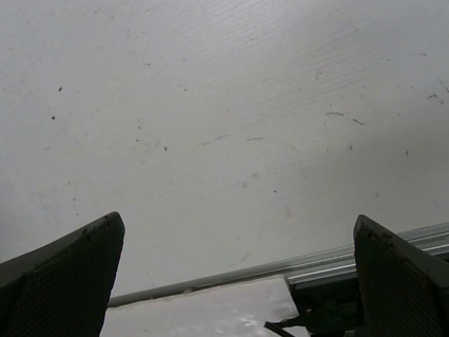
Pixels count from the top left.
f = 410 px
Left or right: where is the metal rail seen at (447, 233) relative to the jaws?
=> right
fingertips to the metal rail seen at (447, 233), forward component along the gripper's axis only (m)?
=> about 0.136 m
